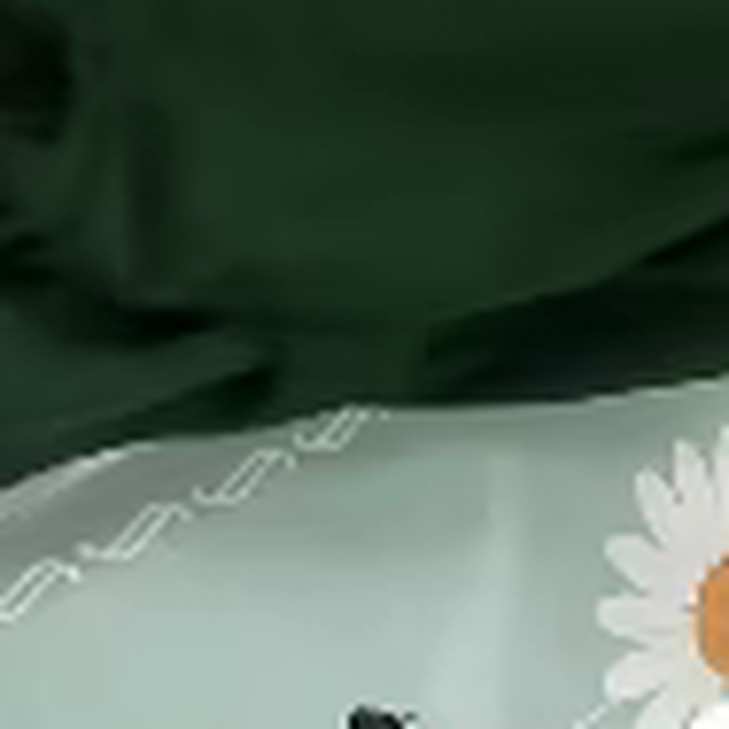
what depth is the spot at 283,221 at
Report lengths in cm. Format: JSON
=> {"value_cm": 43.1}
Which has the larger depth value, the spot at 27,151 or the spot at 515,639? Format: JSON
=> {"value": "spot at 515,639"}
What's the z-distance of the spot at 407,399 from the camera, in cm? Format: JSON
=> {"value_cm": 49.5}
What's the z-distance of the spot at 368,329 from the camera, in cm? Format: JSON
=> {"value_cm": 46.6}
What's the depth to the spot at 538,639, in cm? Format: JSON
=> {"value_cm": 53.0}
I want to know how far the spot at 515,639 is from the spot at 407,399. Report lengths in cm. Format: JSON
=> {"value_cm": 8.1}
